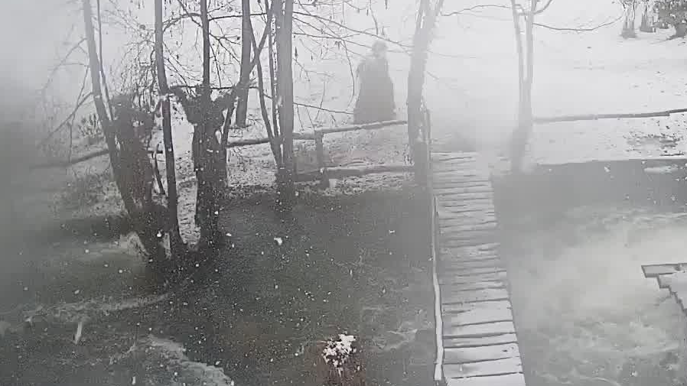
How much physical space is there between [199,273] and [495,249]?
4.49 metres

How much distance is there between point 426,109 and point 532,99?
8.80ft

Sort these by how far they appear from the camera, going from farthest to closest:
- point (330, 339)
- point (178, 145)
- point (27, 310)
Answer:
point (178, 145)
point (27, 310)
point (330, 339)

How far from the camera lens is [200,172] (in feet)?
48.0

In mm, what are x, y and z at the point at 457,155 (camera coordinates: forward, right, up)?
(15336, 1878, 618)

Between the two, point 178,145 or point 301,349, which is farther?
point 178,145

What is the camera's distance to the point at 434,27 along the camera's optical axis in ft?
55.4

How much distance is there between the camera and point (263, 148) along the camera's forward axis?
17.6 metres

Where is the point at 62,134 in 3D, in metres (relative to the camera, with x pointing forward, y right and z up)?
(18.60, -5.23, 1.11)

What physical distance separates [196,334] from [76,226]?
3732mm

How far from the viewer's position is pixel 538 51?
20.2 meters

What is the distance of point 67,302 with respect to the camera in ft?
46.8

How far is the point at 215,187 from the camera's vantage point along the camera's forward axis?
1520 centimetres

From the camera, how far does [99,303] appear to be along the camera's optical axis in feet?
46.4

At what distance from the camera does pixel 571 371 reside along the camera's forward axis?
11.7 meters

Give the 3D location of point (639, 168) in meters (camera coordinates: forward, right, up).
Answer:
(14.84, 4.83, 0.40)

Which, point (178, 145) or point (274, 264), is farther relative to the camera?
point (178, 145)

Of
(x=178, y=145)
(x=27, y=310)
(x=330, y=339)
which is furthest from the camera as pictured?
(x=178, y=145)

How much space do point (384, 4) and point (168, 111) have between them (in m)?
8.98

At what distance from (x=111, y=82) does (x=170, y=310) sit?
6669 mm

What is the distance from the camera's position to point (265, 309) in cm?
1358

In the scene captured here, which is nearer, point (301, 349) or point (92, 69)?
point (301, 349)

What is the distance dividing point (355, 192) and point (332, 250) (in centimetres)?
152
